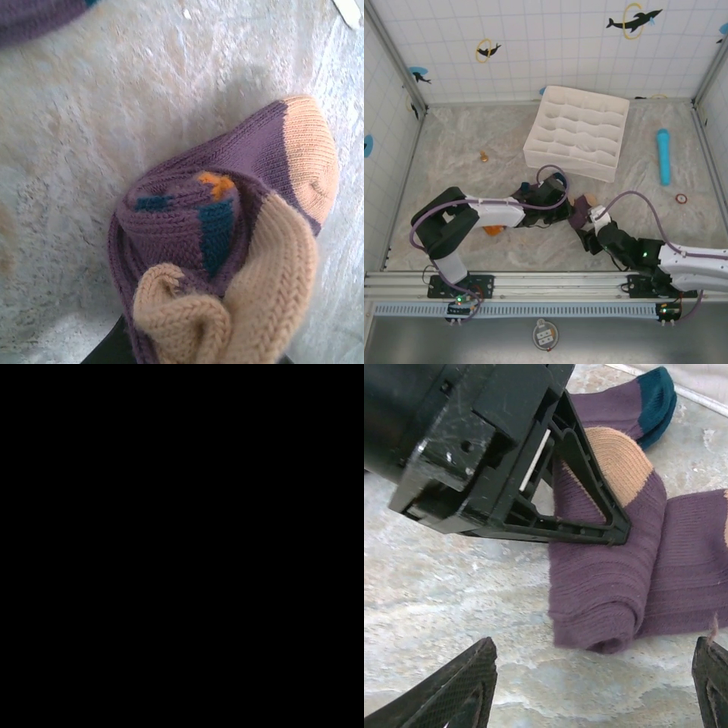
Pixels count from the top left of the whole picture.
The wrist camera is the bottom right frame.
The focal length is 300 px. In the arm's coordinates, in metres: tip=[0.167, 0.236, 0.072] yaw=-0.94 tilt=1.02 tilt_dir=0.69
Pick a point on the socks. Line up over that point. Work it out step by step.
Socks: at (596, 583)
Where the gripper would land: (607, 683)
Error right in the image ~ -0.002 m
Error up in the image ~ 0.038 m
Image right, in the arm's axes = (cos(yaw), sin(yaw)) = (cos(-0.94), sin(-0.94)) = (0.590, -0.808)
Image up, in the arm's axes = (-sin(yaw), cos(yaw)) = (0.808, 0.590)
Move = error right * image right + error up * image up = -0.002 * (0.590, -0.808) + 0.038 * (0.808, 0.590) = (0.030, 0.024) m
New position = tip + move = (0.167, 0.236) + (0.030, 0.024) = (0.197, 0.260) m
Distance to move = sqrt(0.030**2 + 0.024**2) = 0.038 m
Lined up already (within 0.02 m)? 0.038 >= 0.02, so no
